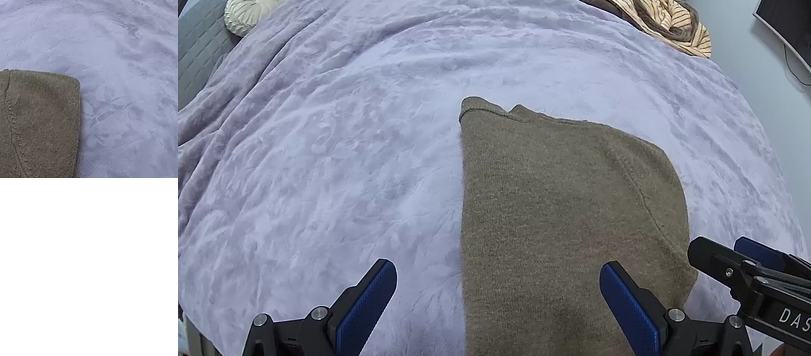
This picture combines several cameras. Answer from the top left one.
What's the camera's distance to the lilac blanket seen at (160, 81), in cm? 28.3 centimeters
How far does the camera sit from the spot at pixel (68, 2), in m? 0.401 meters
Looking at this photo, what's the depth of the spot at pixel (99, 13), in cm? 38.8 centimeters
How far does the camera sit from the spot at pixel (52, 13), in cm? 38.1 centimeters
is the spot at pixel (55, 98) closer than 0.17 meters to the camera no
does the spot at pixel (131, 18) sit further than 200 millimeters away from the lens yes
